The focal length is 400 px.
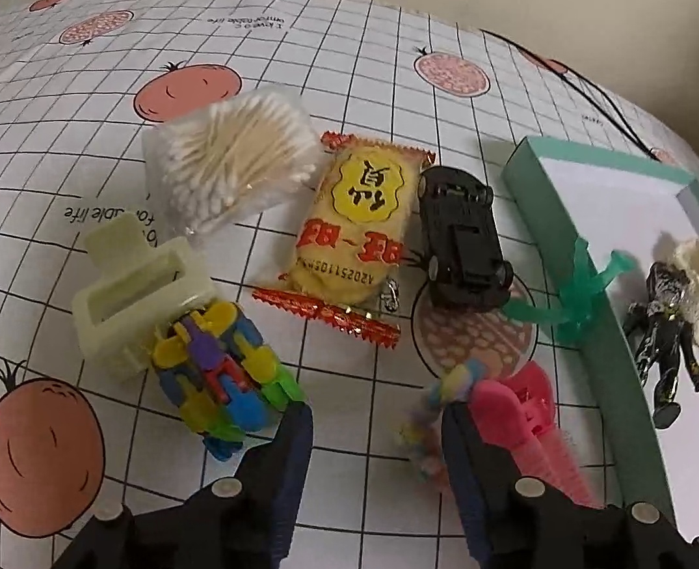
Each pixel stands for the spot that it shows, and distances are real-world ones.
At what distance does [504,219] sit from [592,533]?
0.176m

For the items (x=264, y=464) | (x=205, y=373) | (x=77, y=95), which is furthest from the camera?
(x=77, y=95)

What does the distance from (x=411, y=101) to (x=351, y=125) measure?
0.055 meters

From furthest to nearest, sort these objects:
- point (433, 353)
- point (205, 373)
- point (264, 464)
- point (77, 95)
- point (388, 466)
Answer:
point (77, 95) > point (433, 353) > point (388, 466) > point (205, 373) > point (264, 464)

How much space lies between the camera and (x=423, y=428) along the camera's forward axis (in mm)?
129

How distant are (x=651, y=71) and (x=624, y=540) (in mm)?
548

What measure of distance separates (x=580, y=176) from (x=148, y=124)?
27.9 cm

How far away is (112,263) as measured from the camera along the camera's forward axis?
128 millimetres

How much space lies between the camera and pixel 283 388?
0.393 feet

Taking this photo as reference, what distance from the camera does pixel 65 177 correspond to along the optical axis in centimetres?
17.3

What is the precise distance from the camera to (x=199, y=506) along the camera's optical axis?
2.75 inches

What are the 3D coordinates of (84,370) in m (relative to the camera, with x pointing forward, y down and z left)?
(0.131, 0.032, 0.106)

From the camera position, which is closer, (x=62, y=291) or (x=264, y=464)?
(x=264, y=464)

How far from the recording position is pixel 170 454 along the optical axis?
12.4 cm

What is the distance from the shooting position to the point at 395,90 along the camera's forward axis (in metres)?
0.251

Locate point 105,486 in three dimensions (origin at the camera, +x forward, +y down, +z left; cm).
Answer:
(11.3, 7.1, 9.1)

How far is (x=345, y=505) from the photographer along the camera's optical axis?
0.416 feet

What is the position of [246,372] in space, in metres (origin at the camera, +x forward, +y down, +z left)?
(0.118, 0.026, 0.032)

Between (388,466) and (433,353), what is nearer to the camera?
(388,466)

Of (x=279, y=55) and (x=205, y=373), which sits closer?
(x=205, y=373)

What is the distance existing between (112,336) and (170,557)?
0.239ft

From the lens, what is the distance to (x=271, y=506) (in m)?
0.072

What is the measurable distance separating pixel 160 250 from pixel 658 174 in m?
0.357
